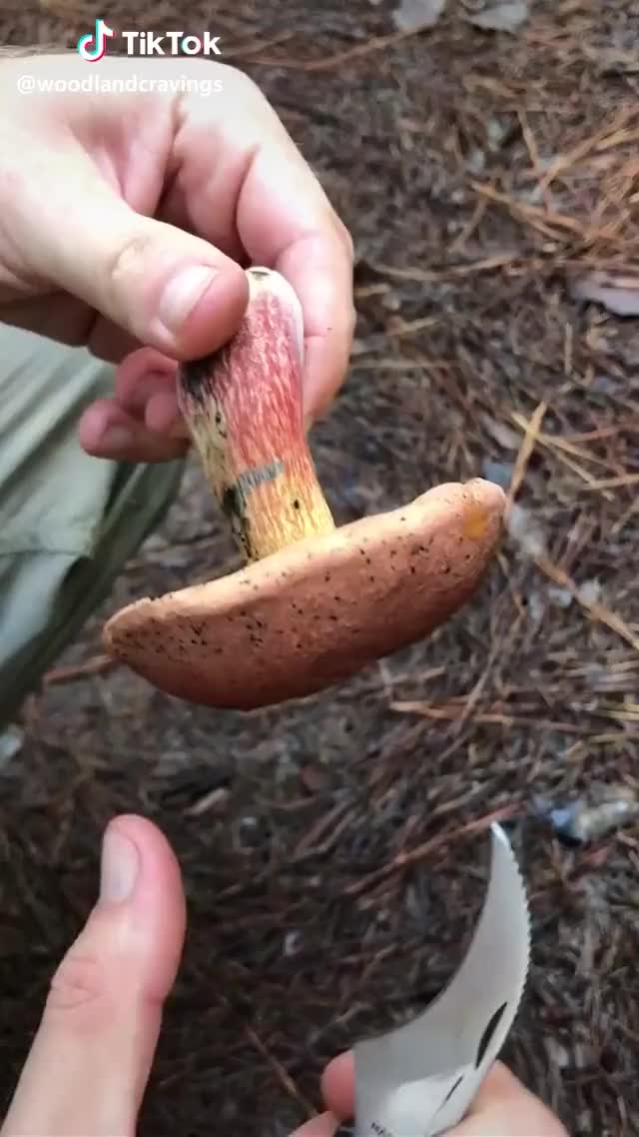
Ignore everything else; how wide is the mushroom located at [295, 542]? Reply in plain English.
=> 101 millimetres
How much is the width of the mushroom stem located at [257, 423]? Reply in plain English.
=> I'd estimate 28 millimetres.
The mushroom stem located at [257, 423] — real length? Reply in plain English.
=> I'd put the mushroom stem located at [257, 423] at 73 millimetres.
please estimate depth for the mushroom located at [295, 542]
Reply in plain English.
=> It's 436 millimetres away.
